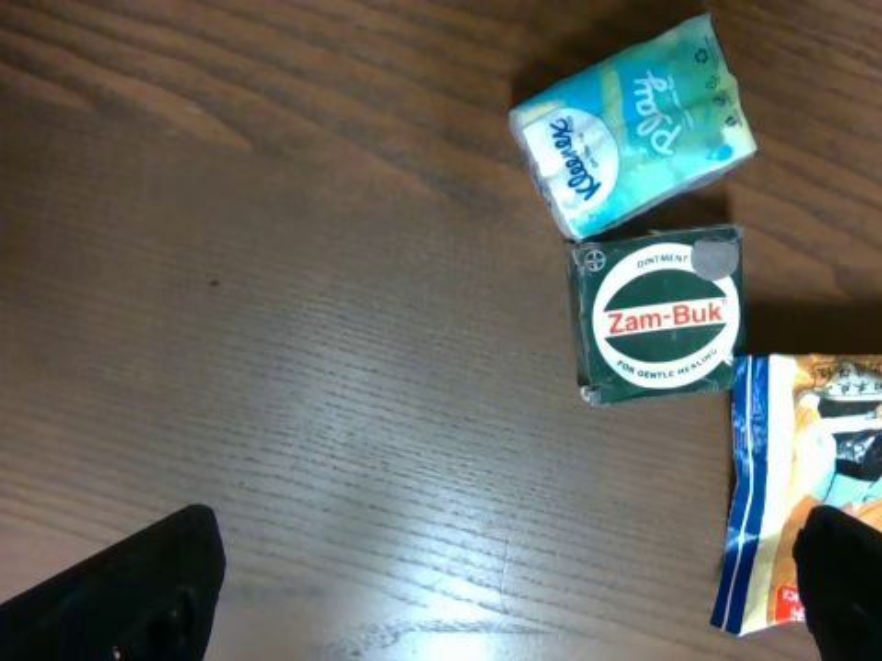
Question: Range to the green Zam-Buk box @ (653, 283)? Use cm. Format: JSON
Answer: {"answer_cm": 22.2}

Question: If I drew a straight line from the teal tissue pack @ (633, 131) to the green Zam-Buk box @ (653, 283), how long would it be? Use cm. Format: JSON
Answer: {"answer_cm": 5.5}

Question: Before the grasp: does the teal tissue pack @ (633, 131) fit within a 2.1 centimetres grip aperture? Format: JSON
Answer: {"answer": false}

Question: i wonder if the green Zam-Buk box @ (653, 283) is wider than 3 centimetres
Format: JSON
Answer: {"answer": true}

